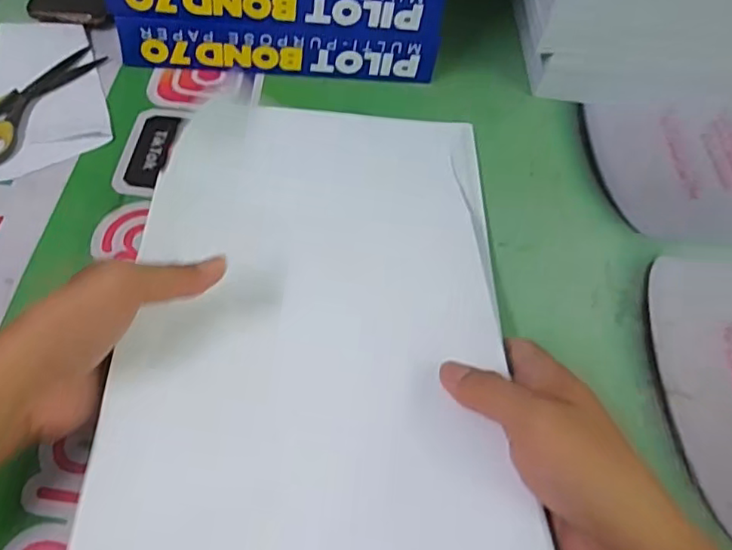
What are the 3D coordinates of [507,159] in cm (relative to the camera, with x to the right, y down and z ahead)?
(11.2, -9.5, 50.1)

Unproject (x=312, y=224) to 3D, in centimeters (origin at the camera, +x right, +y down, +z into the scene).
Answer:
(-3.7, -3.4, 39.7)

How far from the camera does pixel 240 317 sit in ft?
1.138

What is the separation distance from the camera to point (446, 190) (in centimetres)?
42.9

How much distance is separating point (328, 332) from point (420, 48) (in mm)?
276

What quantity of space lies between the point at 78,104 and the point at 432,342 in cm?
34.3

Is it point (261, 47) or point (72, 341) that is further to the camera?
point (261, 47)

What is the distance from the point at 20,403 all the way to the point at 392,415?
0.607 ft

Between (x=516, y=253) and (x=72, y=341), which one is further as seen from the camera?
(x=516, y=253)

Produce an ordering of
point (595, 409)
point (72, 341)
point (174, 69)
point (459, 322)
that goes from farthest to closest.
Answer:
point (174, 69) > point (459, 322) > point (595, 409) > point (72, 341)

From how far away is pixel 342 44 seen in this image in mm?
497

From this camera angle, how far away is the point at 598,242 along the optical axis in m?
0.471

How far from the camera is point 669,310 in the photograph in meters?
0.449

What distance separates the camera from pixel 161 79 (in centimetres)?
49.6

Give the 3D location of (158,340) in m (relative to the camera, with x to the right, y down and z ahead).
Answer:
(-0.111, 0.034, 0.316)

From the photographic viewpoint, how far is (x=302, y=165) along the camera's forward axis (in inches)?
16.43

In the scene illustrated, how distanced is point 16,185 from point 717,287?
1.674 feet

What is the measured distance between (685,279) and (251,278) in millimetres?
309

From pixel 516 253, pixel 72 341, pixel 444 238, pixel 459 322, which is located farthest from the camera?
pixel 516 253

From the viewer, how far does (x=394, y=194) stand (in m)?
0.424

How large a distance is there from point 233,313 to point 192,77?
26.5 cm

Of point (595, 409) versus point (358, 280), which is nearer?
point (595, 409)

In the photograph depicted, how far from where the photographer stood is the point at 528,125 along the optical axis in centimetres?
52.5
